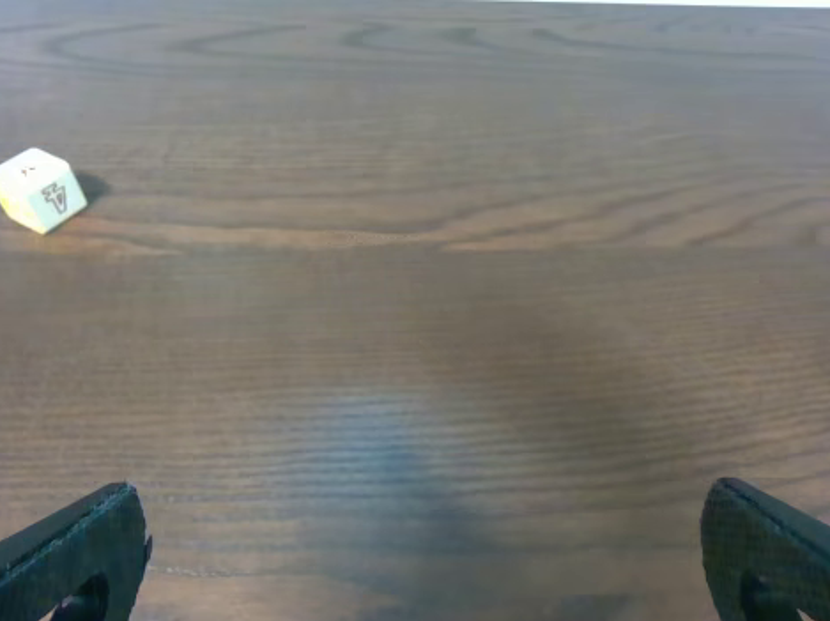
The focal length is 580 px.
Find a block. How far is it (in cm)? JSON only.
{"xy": [32, 183], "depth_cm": 29.5}
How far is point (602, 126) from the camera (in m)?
0.407
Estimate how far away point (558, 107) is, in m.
0.422
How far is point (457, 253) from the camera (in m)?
0.316
